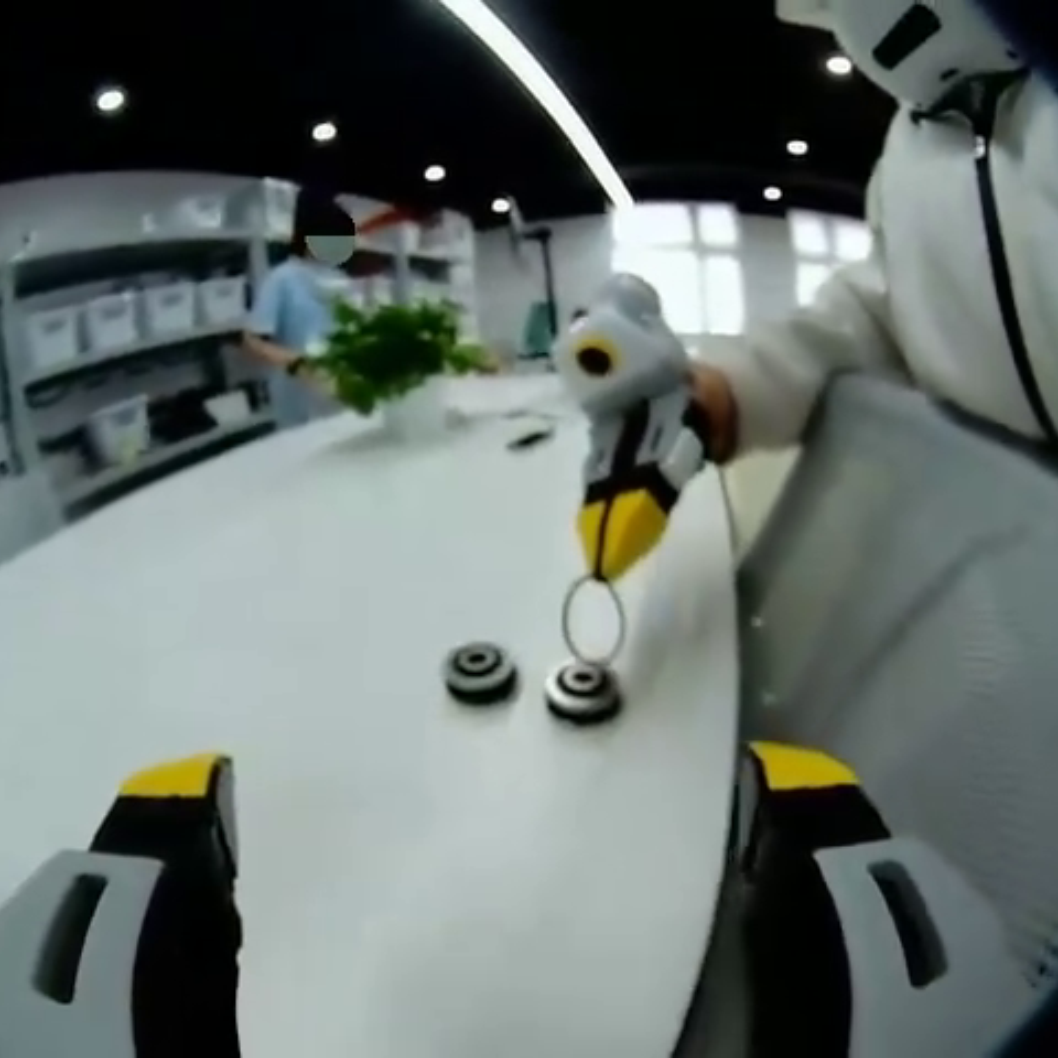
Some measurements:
need width of the small round metal wheel at (479, 671)
Answer in mm. A rough figure will do. Number only. 42
Tell me the distance between the green plant at (386, 351) and the small round metal wheel at (479, 671). Answer in mm. A rough figure will do. Number only. 760
Work out whether the small round metal wheel at (479, 671) or the green plant is the more distant one. green plant
